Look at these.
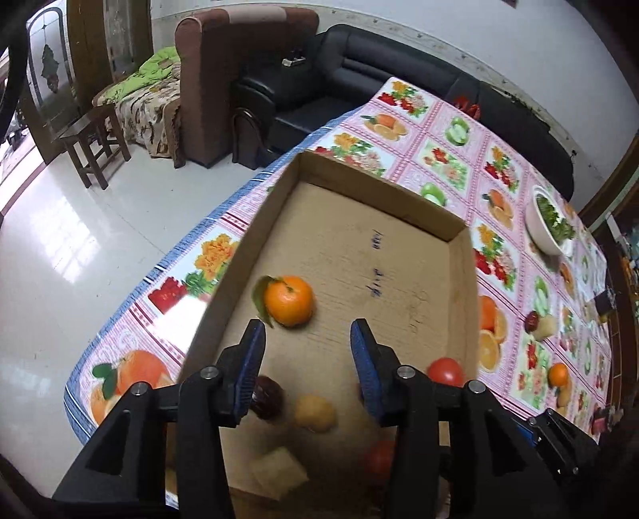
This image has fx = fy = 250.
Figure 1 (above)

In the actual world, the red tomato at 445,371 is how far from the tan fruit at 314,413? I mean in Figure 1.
I get 0.107 metres.

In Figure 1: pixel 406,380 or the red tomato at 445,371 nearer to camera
Pixel 406,380 is nearer the lens.

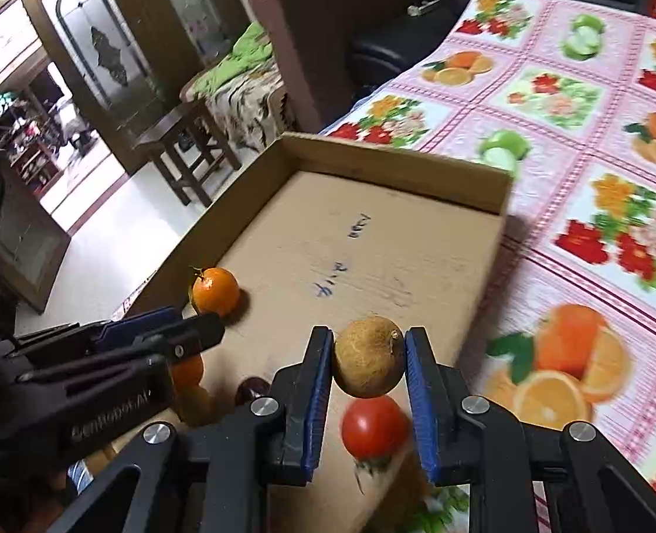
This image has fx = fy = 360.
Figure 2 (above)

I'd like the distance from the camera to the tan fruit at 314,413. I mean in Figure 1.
Its depth is about 0.133 metres.

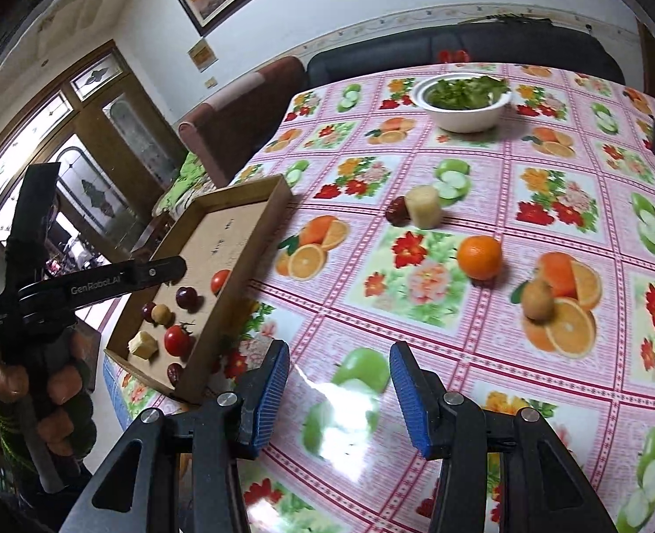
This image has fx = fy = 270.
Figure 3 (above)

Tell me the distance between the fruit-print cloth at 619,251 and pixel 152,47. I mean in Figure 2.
That's roughly 3.210 metres.

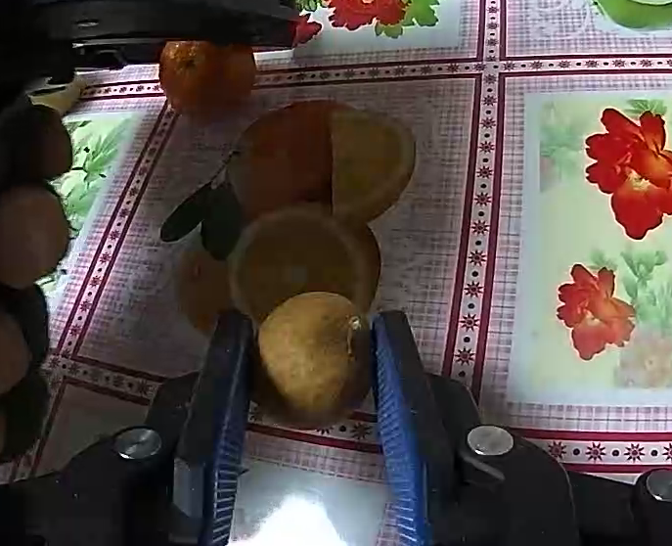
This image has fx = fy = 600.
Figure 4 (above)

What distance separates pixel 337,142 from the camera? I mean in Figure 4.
0.195 metres.

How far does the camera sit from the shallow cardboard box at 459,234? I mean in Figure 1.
Somewhere near 0.245 metres.

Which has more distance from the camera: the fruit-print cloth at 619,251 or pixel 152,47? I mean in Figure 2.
Pixel 152,47 lies farther out.

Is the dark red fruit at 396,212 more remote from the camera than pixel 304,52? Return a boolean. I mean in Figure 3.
false

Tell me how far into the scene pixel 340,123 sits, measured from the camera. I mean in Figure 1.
Looks like 0.345 metres.

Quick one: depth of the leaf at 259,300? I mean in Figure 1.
Maybe 0.178 metres.

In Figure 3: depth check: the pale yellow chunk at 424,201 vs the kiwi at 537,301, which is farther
The pale yellow chunk is further away.

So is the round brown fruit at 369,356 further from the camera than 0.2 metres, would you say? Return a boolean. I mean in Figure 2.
false

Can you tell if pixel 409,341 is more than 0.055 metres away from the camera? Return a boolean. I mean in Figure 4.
true

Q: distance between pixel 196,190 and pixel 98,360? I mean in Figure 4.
Just about 0.067 metres.

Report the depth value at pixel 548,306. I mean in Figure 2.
Depth: 0.182 metres.

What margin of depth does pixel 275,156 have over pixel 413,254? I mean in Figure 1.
The gap is 0.951 metres.

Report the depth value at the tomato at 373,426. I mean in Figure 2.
About 0.150 metres from the camera.

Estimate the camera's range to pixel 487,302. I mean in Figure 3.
Pixel 487,302 sits about 0.175 metres away.

